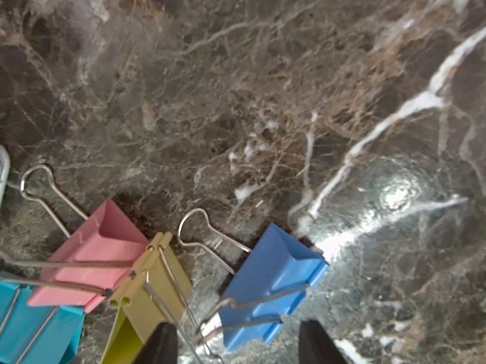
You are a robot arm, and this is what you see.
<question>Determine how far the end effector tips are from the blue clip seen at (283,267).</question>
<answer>~0.038 meters</answer>
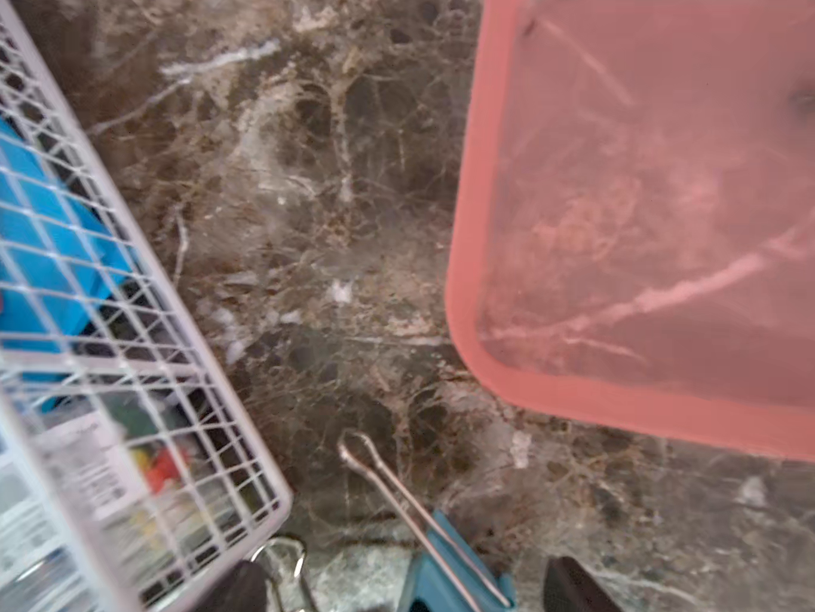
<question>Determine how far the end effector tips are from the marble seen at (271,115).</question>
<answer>~0.148 meters</answer>
